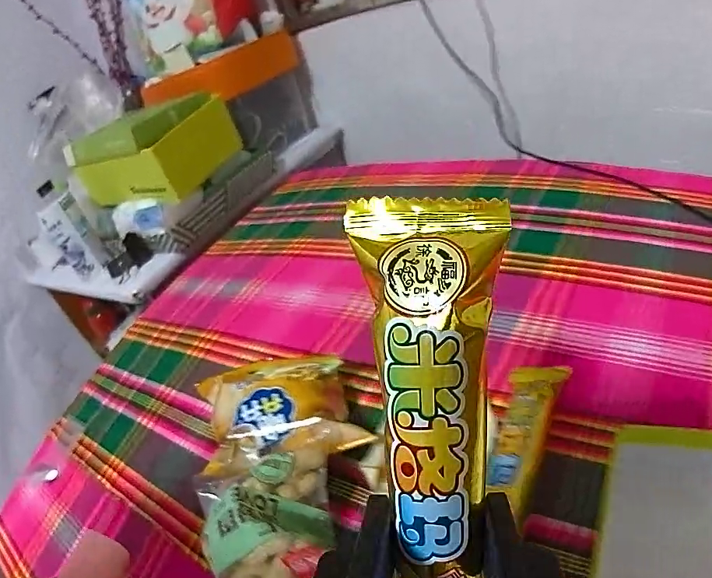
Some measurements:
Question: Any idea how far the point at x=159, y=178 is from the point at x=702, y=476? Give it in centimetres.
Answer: About 66.6 centimetres

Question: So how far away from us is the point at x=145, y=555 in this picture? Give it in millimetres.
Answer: About 258 millimetres

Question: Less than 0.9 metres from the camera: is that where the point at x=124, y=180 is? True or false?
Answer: True

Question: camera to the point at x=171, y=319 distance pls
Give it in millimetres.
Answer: About 480 millimetres

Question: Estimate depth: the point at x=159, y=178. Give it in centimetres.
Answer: About 61.1 centimetres

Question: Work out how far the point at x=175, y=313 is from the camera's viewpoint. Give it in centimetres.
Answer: About 48.5 centimetres

